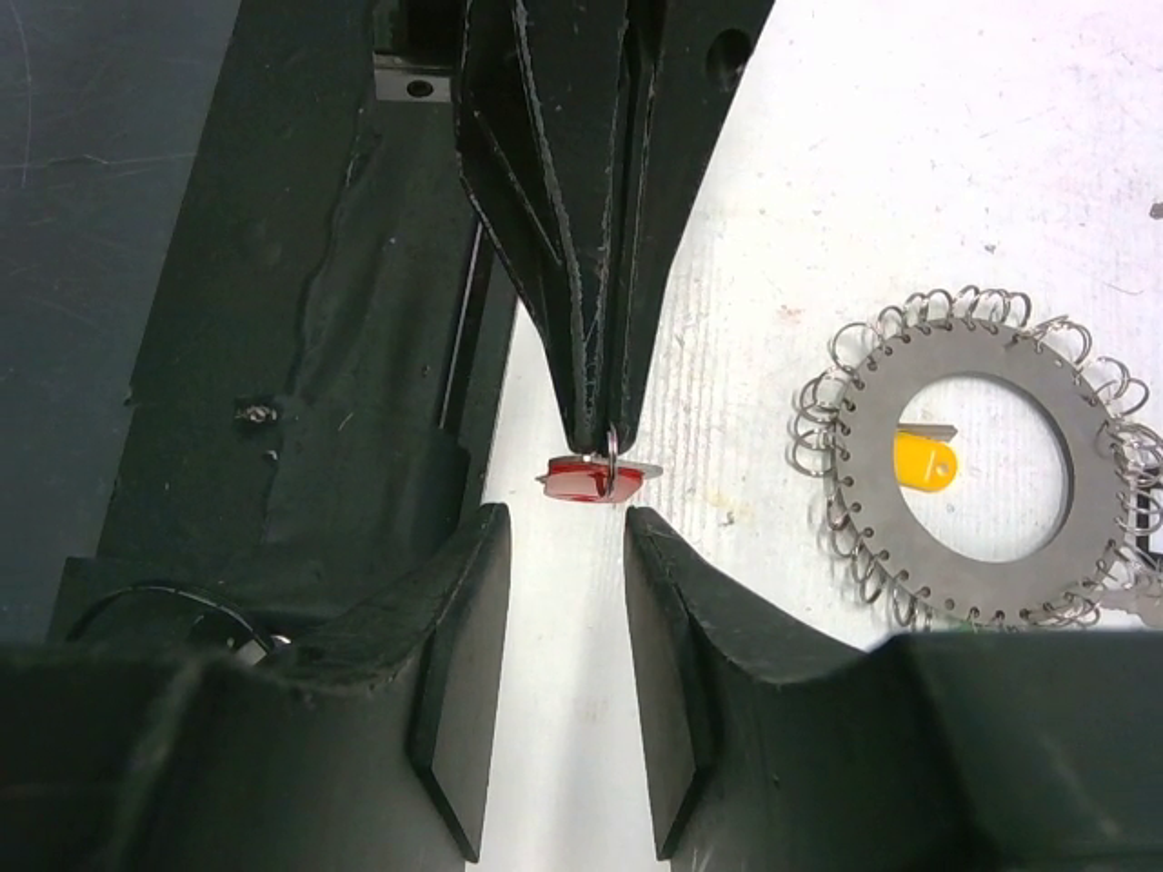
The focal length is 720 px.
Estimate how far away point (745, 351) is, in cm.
32.5
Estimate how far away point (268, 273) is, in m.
0.32
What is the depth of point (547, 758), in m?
0.28
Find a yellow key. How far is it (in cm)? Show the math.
Position in the image: (927, 462)
Edges: (917, 487), (929, 439)
Apparent size = √((929 − 917)² + (487 − 439)²) = 49 px
Real size ≈ 2.2 cm
Distance = focal length × real size ÷ apparent size = 720 × 2.2 ÷ 49 = 32.3 cm
